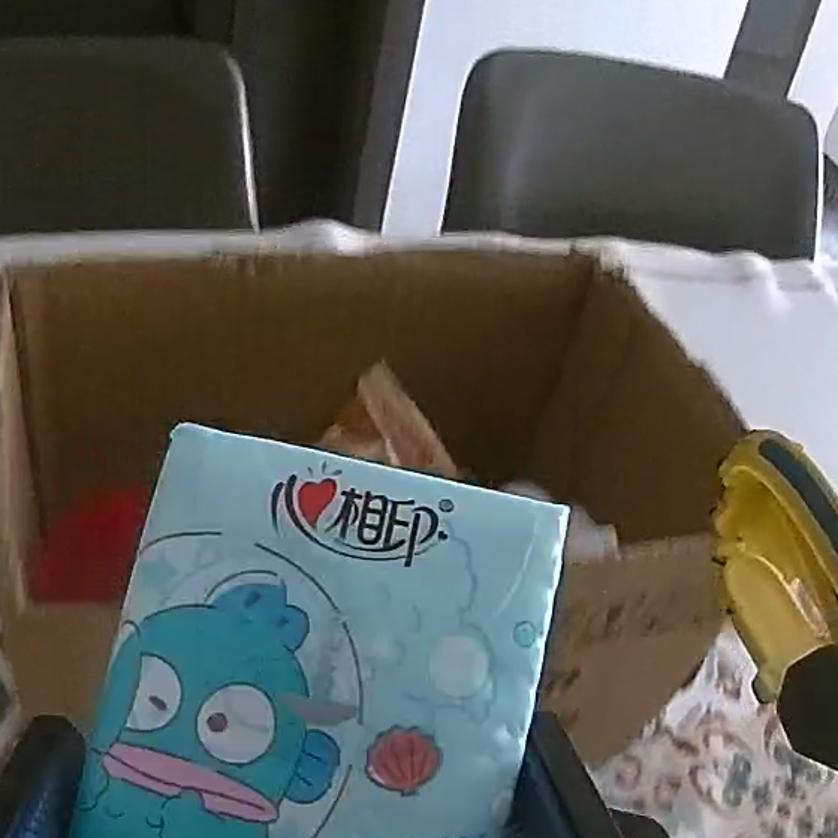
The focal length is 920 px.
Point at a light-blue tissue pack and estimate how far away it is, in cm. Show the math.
Position in the image: (307, 732)
Edges: (100, 693), (515, 791)
Apparent size = sqrt((515 - 100)^2 + (791 - 693)^2) = 426 px
True size ≈ 5.0 cm
Distance = focal length * true size / apparent size = 920 * 5.0 / 426 = 10.8 cm
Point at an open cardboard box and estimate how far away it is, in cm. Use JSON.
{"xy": [597, 367], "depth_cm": 35.5}
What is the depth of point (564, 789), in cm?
9.7
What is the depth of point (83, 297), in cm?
30.5
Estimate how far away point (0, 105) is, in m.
0.53
